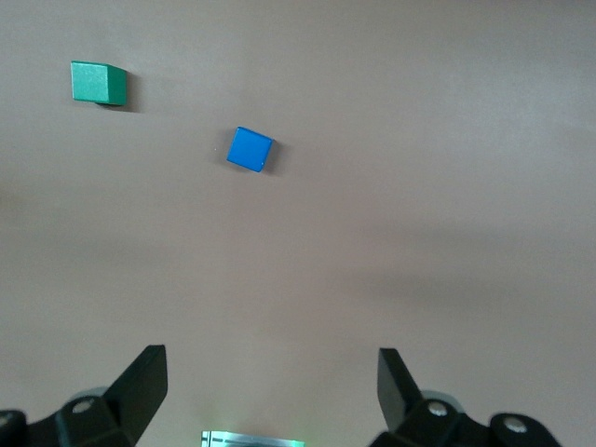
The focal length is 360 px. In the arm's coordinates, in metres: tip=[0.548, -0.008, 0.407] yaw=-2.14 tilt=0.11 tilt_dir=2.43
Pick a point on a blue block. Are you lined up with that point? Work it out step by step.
Blue block: pixel (249, 149)
Where the gripper would land: (294, 203)
Offset right in the image ≈ -0.062 m
Offset up in the image ≈ 0.085 m
Image right, in the arm's axes = (cos(yaw), sin(yaw)) = (cos(-2.14), sin(-2.14)) = (-0.539, -0.842)
Image up, in the arm's axes = (-sin(yaw), cos(yaw)) = (0.842, -0.539)
Move = offset right * image right + offset up * image up = -0.062 * (-0.539, -0.842) + 0.085 * (0.842, -0.539) = (0.105, 0.006) m
New position = tip + move = (0.548, -0.008) + (0.105, 0.006) = (0.653, -0.002) m
Length of the move = sqrt(0.105^2 + 0.006^2) = 0.105 m
Lined up (within 0.02 m)? 0.105 >= 0.02, so no
